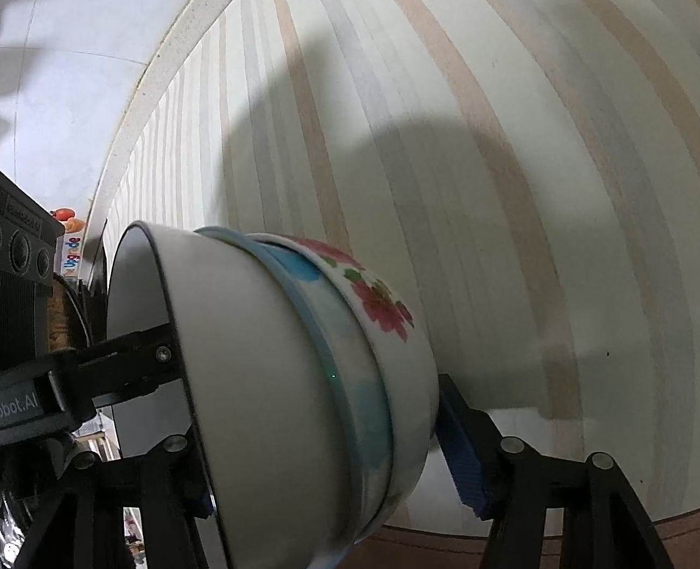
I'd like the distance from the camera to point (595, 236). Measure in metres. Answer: Close to 0.083m.
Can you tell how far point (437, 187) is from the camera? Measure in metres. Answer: 0.119m or so.
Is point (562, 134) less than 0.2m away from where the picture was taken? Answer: Yes
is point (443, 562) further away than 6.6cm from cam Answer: Yes
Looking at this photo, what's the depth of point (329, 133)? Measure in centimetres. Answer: About 15.4cm.
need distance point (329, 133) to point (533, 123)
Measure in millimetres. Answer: Best guess: 98mm.
